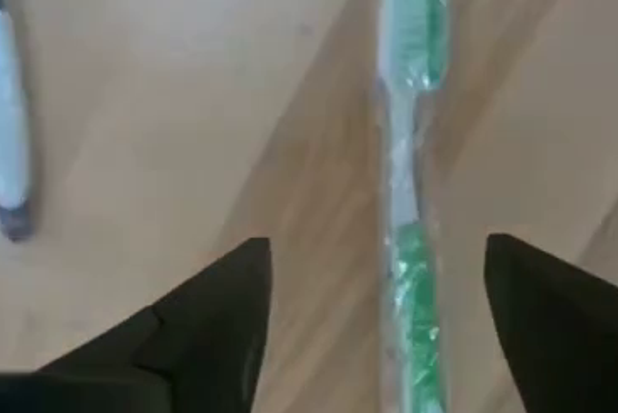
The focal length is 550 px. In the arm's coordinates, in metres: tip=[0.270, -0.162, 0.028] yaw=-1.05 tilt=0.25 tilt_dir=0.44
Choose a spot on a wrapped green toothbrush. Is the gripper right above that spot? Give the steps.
Wrapped green toothbrush: at (408, 184)
Going straight down, the gripper lands at: (370, 213)
Gap right in the image: about 0.010 m
Gap up in the image: about 0.008 m
Image right, in the arm's axes = (cos(yaw), sin(yaw)) = (cos(-1.05), sin(-1.05)) = (0.498, -0.867)
Image up, in the arm's axes = (-sin(yaw), cos(yaw)) = (0.867, 0.498)
Move = gap right * image right + gap up * image up = 0.010 * (0.498, -0.867) + 0.008 * (0.867, 0.498) = (0.012, -0.005) m
Goal = tip + move = (0.270, -0.162) + (0.012, -0.005) = (0.282, -0.167) m
Length of the move = sqrt(0.012^2 + (-0.005)^2) = 0.013 m
Lined up (within 0.02 m)? 0.013 < 0.02, so yes
